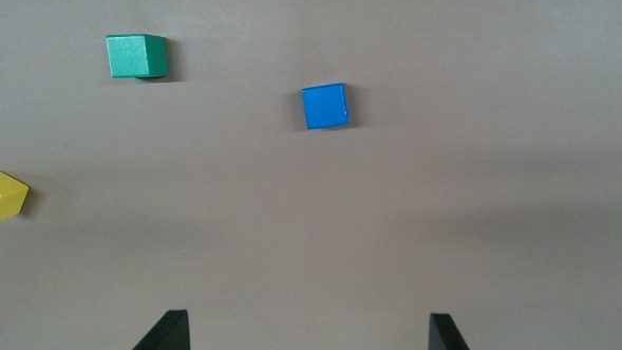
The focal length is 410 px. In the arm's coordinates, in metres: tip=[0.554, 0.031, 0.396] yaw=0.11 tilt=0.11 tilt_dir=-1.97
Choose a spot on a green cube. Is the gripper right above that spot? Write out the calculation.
Green cube: pixel (136, 56)
Where the gripper would land: (345, 154)
Gap right in the image ≈ -0.248 m
Gap up in the image ≈ 0.128 m
Image right, in the arm's axes = (cos(yaw), sin(yaw)) = (cos(0.11), sin(0.11)) = (0.994, 0.110)
Image up, in the arm's axes = (-sin(yaw), cos(yaw)) = (-0.110, 0.994)
Move = gap right × image right + gap up × image up = -0.248 × (0.994, 0.110) + 0.128 × (-0.110, 0.994) = (-0.261, 0.100) m
Goal = tip + move = (0.554, 0.031) + (-0.261, 0.100) = (0.293, 0.131) m
Distance to move = √((-0.261)² + 0.100²) = 0.280 m
Lined up (within 0.02 m)? 0.280 ≥ 0.02, so no
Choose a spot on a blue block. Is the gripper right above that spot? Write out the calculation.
Blue block: pixel (323, 107)
Where the gripper would land: (345, 154)
Gap right in the image ≈ -0.025 m
Gap up in the image ≈ 0.066 m
Image right, in the arm's axes = (cos(yaw), sin(yaw)) = (cos(0.11), sin(0.11)) = (0.994, 0.110)
Image up, in the arm's axes = (-sin(yaw), cos(yaw)) = (-0.110, 0.994)
Move = gap right × image right + gap up × image up = -0.025 × (0.994, 0.110) + 0.066 × (-0.110, 0.994) = (-0.032, 0.063) m
Goal = tip + move = (0.554, 0.031) + (-0.032, 0.063) = (0.522, 0.094) m
Distance to move = √((-0.032)² + 0.063²) = 0.071 m
Lined up (within 0.02 m)? 0.071 ≥ 0.02, so no
